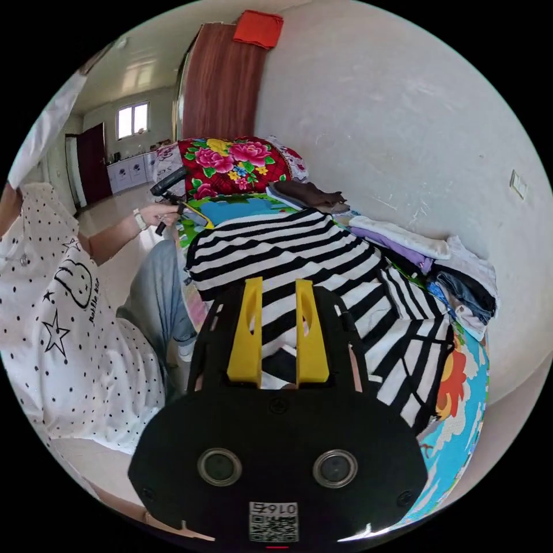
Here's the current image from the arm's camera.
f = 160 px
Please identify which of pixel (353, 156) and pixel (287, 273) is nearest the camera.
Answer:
Pixel (287, 273)
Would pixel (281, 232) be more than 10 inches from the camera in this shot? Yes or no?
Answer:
Yes
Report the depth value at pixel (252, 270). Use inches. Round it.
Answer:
18 inches
